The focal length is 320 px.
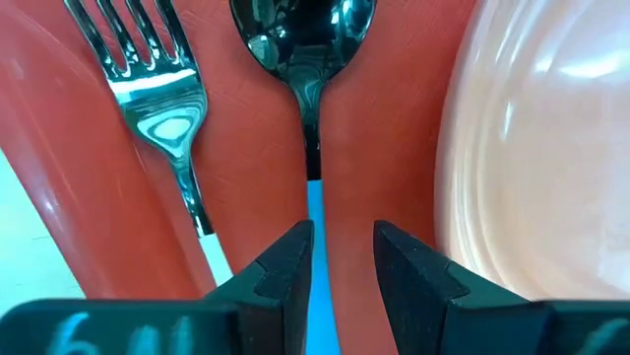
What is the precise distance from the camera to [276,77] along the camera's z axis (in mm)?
101

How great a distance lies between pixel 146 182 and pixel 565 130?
155mm

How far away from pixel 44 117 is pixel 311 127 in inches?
3.11

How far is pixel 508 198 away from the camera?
126 millimetres

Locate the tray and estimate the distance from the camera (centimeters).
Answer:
(379,148), 11.5 centimeters

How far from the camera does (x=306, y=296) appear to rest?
0.285ft

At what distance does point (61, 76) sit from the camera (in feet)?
0.30

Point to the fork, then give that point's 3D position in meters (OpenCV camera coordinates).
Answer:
[157,89], at (-0.048, -0.028, 0.096)

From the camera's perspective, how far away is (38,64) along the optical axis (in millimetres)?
90

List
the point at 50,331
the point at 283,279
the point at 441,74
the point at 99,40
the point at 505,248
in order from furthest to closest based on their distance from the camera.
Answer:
the point at 505,248 → the point at 441,74 → the point at 99,40 → the point at 283,279 → the point at 50,331

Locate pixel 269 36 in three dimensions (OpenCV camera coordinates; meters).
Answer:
(-0.014, -0.043, 0.096)

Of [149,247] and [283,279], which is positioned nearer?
[283,279]

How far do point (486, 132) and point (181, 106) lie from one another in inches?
4.18

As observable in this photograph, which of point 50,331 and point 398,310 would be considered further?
point 398,310

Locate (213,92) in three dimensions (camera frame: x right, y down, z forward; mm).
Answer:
(-33, -28, 102)

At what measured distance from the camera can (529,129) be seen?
0.12 meters

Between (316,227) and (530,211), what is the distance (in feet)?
0.29

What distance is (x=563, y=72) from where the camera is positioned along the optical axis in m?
0.12

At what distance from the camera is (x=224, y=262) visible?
4.50 inches
